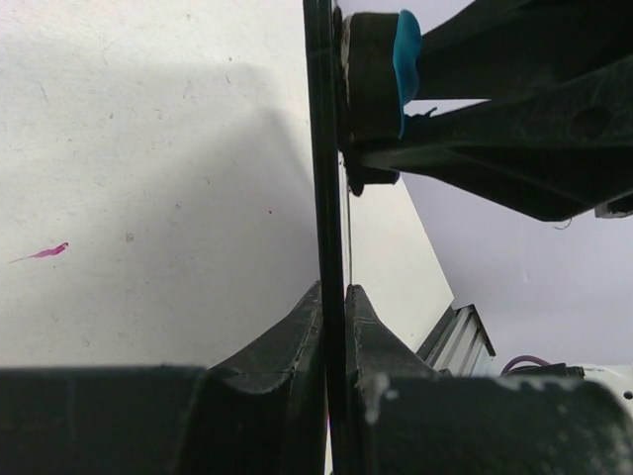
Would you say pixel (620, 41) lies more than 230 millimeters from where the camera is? no
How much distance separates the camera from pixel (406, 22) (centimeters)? approx. 12.2 centimeters
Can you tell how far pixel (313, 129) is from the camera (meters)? approx. 0.093 meters
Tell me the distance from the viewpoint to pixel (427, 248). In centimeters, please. approx. 62.7 centimeters
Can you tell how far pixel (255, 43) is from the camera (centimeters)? approx. 44.0 centimeters
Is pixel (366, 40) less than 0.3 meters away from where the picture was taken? yes
